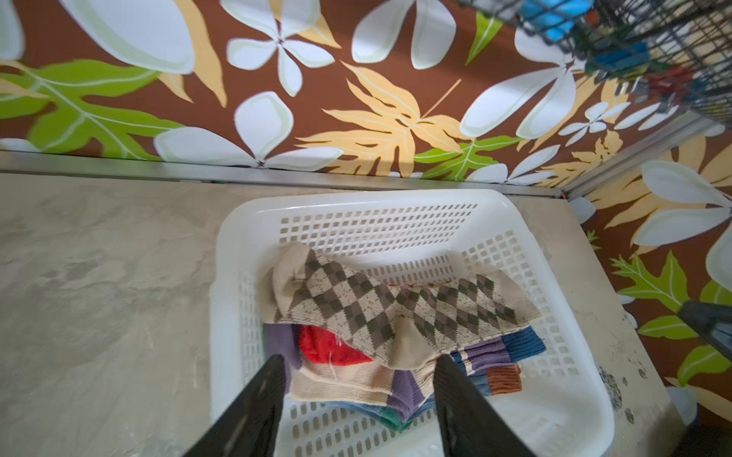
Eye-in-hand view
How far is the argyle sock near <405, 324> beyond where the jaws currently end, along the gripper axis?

The fingertips would draw even with the argyle sock near <405, 324> after a forward move of 122 mm.

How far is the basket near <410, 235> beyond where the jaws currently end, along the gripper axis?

The fingertips would draw even with the basket near <410, 235> after a forward move of 241 mm.

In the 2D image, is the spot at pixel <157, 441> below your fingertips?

Yes.

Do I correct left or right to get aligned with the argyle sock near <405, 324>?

From the hand's current position, the argyle sock near <405, 324> is to the right.

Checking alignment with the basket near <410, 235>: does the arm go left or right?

From the hand's current position, the basket near <410, 235> is to the right.

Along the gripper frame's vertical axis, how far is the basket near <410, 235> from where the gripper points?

In the gripper's frame, the vertical correction needed to align with the basket near <410, 235> is 81 mm down.

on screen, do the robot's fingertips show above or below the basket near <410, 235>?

In the frame, the robot's fingertips are below the basket near <410, 235>.

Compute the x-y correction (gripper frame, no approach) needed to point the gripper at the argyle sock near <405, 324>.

The alignment correction needed for the argyle sock near <405, 324> in the end effector's frame is 42 mm to the right and 109 mm down.

